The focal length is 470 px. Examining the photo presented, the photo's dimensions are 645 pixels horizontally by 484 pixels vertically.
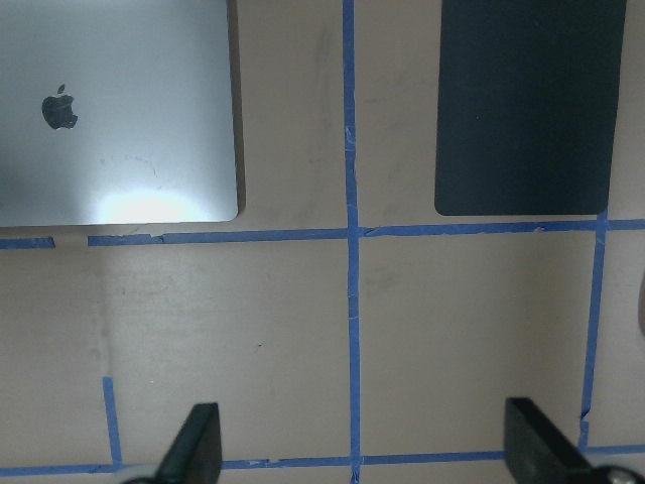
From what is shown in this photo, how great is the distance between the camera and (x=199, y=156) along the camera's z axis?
422 mm

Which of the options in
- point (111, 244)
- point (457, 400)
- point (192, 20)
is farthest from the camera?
point (457, 400)

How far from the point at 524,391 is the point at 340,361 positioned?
191mm

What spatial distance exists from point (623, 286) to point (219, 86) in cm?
42.7

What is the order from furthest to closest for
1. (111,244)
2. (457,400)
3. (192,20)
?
(457,400), (111,244), (192,20)

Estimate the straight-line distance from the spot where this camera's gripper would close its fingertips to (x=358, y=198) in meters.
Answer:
0.294

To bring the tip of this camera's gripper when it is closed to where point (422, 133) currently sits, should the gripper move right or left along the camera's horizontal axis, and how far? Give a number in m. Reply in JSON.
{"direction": "right", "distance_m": 0.077}

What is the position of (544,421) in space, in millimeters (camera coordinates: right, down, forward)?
(59, 49, 126)

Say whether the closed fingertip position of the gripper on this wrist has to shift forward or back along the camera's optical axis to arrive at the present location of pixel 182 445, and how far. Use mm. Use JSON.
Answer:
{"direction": "back", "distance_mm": 40}

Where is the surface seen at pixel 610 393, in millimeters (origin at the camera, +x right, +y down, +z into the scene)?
(292, 155, 477)

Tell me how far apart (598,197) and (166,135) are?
401 millimetres

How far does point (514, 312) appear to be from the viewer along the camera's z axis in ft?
1.508

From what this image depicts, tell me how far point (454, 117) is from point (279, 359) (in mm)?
283

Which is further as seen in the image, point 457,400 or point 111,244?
point 457,400

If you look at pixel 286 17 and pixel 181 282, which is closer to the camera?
pixel 286 17

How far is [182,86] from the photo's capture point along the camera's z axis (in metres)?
0.412

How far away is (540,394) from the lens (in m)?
0.476

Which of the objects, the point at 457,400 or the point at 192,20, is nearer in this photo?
the point at 192,20

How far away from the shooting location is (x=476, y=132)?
0.424 meters

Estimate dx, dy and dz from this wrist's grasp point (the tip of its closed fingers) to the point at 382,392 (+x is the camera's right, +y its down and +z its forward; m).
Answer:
(0.047, 0.094, 0.313)

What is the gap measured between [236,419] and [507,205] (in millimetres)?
340

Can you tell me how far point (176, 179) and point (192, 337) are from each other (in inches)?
6.06

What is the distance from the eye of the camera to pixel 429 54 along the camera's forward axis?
41.3 centimetres

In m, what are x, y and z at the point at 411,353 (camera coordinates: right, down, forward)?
(0.086, 0.111, 0.466)

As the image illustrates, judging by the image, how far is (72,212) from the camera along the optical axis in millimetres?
429

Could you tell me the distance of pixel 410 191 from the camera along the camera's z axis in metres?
0.436

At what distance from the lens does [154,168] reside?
42.4 cm
